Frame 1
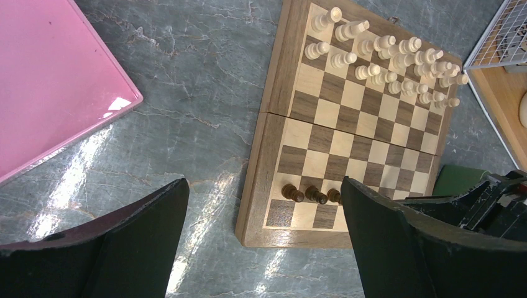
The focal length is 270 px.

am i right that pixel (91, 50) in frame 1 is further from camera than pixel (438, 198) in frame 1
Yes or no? no
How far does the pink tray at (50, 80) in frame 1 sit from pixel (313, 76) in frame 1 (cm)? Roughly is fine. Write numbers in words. twenty-four centimetres
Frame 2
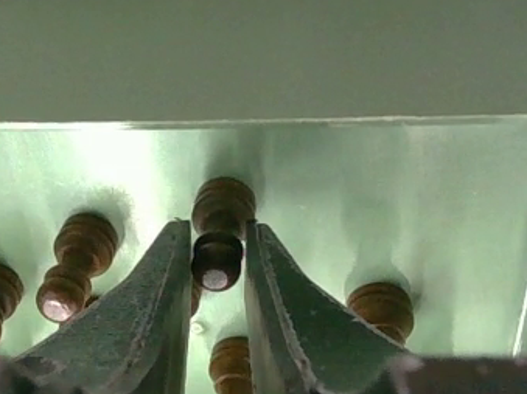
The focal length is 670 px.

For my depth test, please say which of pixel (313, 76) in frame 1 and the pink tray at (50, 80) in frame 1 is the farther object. pixel (313, 76) in frame 1
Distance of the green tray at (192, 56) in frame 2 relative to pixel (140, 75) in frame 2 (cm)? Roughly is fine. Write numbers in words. one centimetre
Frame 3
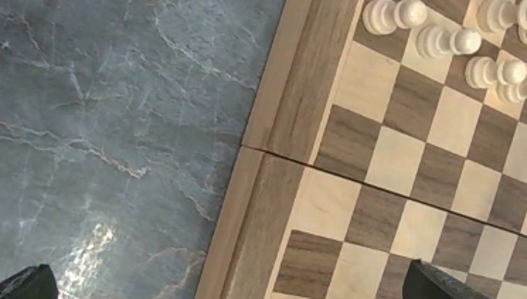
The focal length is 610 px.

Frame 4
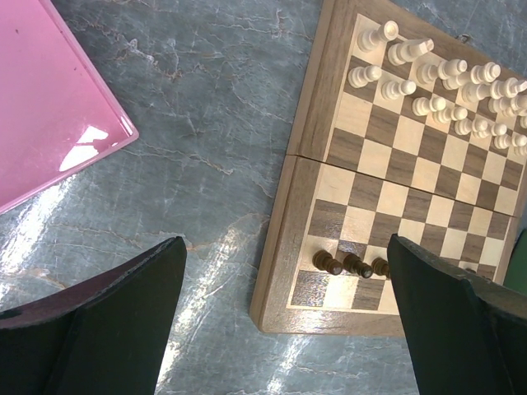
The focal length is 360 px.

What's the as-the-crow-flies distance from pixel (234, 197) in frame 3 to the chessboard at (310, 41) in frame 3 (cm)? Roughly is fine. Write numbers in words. eight centimetres
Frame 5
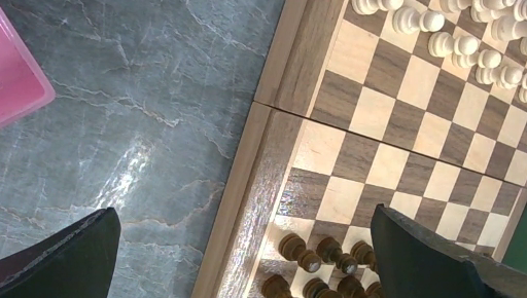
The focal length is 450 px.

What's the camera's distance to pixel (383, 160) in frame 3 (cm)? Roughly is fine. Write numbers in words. twenty-nine centimetres
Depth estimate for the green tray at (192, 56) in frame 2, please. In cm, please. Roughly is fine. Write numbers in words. ten centimetres
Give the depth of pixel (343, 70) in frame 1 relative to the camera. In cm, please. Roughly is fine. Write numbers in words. thirty centimetres
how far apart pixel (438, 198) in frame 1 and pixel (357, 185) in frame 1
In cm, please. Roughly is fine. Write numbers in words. twenty centimetres
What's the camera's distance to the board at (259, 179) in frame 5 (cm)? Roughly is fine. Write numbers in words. twenty-five centimetres
